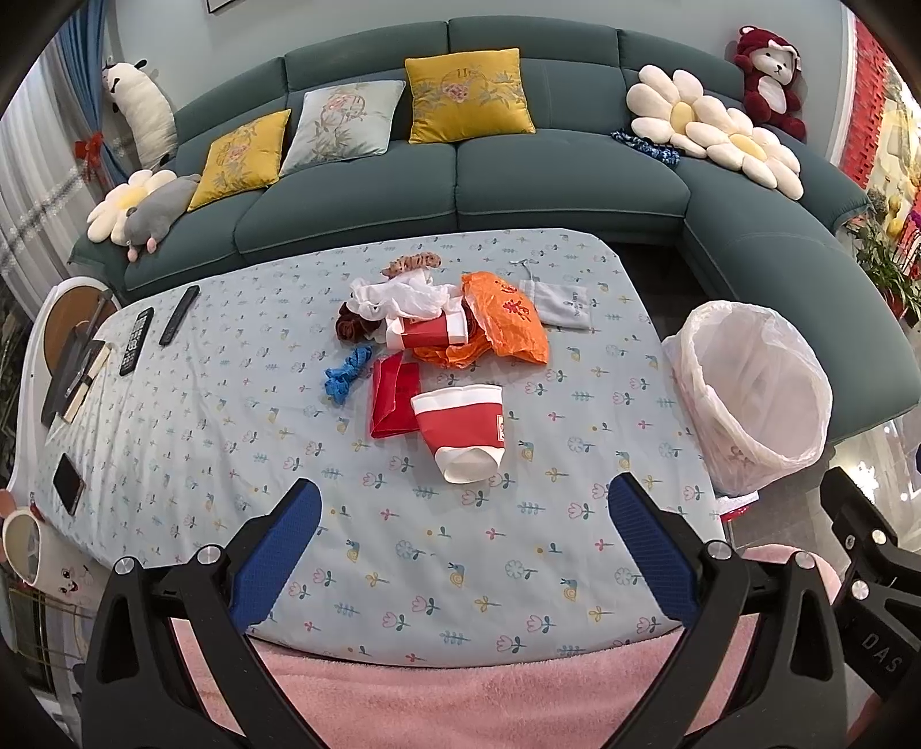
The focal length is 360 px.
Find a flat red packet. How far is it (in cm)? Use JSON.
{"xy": [391, 401], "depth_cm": 33.8}
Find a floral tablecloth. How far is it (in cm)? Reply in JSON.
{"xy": [230, 415], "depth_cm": 38.4}
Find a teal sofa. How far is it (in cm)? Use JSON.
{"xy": [460, 185], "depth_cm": 85.3}
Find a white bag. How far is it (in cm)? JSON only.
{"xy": [754, 398], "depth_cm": 42.3}
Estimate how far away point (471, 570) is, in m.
0.269
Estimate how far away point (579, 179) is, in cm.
82.0
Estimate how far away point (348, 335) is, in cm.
41.7
